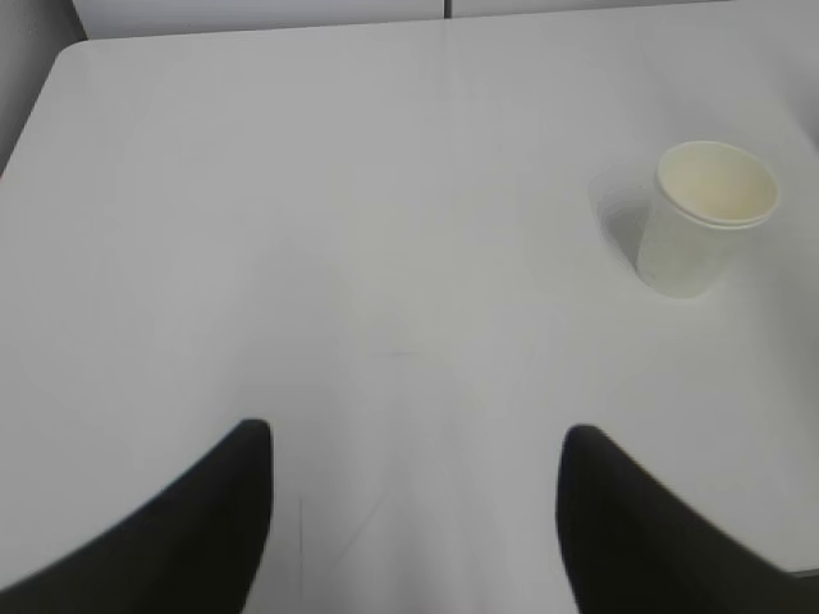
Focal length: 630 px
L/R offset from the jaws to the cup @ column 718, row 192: right: 18.3 cm
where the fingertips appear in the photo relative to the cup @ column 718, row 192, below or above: below
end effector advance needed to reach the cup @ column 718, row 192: 28.4 cm
